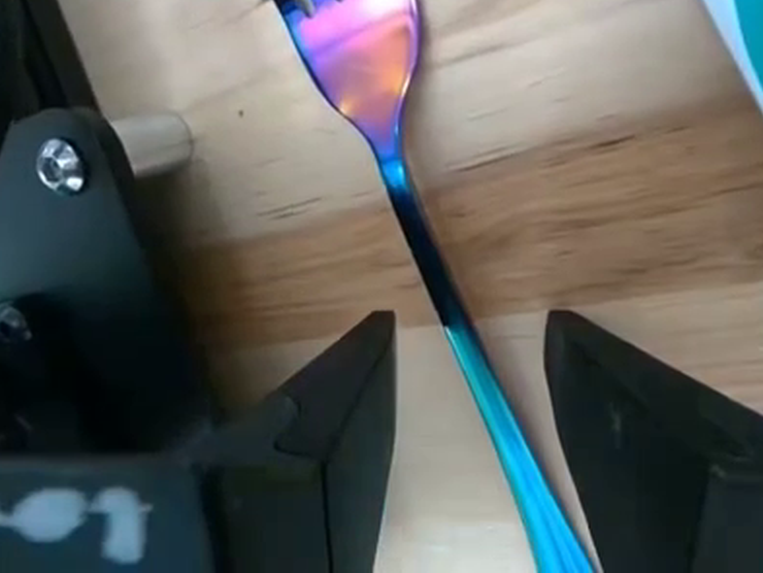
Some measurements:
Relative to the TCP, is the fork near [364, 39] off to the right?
Nope.
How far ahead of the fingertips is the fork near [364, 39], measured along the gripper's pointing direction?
Close to 11 mm.
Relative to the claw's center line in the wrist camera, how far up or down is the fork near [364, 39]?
49 mm up relative to the gripper axis.
